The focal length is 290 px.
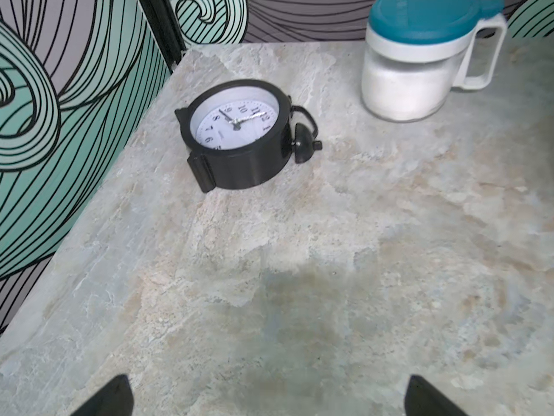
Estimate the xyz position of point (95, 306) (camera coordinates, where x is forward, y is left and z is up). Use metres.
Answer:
(0.225, 0.148, -0.075)

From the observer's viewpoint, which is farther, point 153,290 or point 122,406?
point 153,290

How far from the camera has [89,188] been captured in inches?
13.75

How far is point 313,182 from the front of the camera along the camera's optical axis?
26.6 cm

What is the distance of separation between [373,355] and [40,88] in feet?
1.24

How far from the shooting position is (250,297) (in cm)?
21.3

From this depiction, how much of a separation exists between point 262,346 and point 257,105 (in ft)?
0.67

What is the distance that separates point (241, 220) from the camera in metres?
0.25

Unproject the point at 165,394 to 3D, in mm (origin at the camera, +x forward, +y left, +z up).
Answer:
(183, 75, -116)

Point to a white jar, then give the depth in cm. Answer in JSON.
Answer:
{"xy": [417, 58], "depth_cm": 24.1}

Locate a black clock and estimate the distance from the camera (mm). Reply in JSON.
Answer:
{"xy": [237, 133], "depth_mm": 268}

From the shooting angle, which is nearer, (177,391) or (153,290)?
(177,391)

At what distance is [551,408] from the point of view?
0.16m

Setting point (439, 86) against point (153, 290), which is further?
point (439, 86)

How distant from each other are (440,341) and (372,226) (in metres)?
0.09

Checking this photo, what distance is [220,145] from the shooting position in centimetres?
26.3

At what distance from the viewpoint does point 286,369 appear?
0.600 feet

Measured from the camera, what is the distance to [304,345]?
19.0cm

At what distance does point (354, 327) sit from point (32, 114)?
352 millimetres
